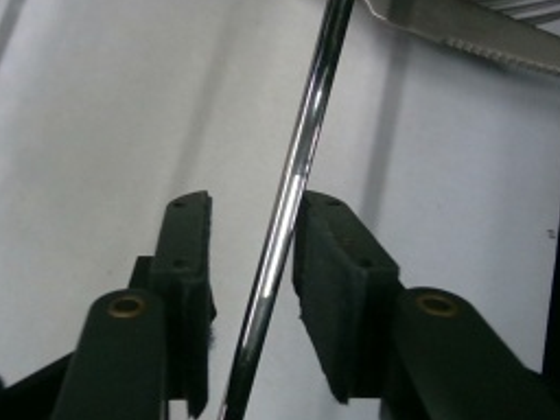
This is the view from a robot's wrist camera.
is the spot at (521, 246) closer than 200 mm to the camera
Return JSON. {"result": true}
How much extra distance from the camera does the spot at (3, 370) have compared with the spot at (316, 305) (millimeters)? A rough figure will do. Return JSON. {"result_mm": 65}
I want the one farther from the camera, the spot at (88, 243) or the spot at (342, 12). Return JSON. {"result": "spot at (88, 243)"}
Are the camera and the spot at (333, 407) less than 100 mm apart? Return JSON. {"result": false}
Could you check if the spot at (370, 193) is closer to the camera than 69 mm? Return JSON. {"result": false}
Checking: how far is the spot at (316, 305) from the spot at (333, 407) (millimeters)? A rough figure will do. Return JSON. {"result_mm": 79}
